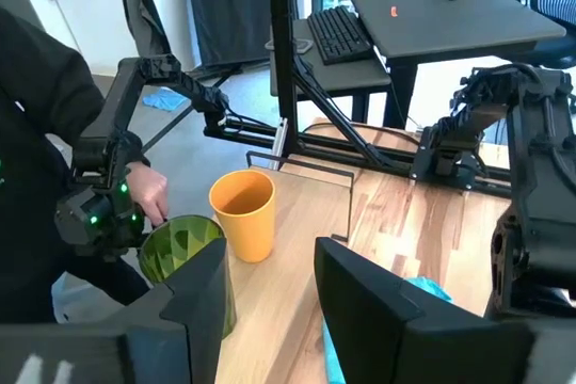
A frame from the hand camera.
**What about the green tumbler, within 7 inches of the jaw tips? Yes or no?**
no

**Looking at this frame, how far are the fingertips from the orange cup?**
15.0 inches

